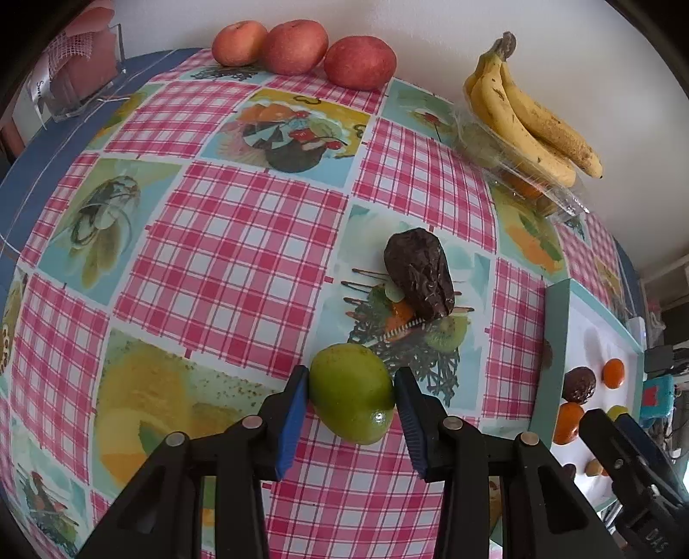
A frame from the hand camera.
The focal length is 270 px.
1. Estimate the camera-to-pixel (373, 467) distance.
About 128 mm.
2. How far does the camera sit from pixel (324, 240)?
Roughly 157 mm.
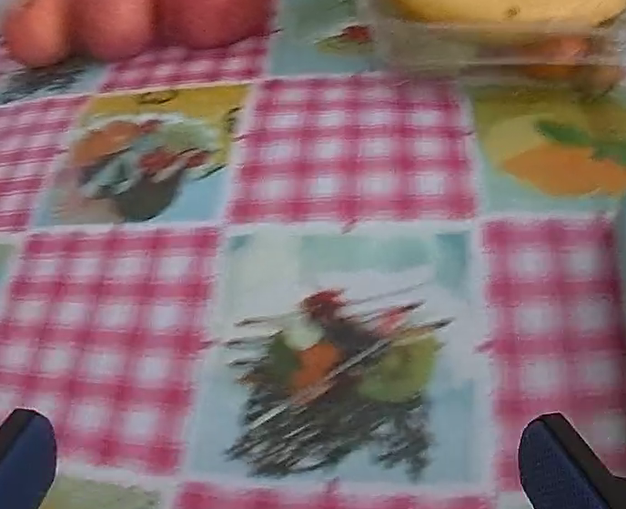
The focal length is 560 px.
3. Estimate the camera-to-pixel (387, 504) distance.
About 190 mm.
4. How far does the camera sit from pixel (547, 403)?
Roughly 203 mm.
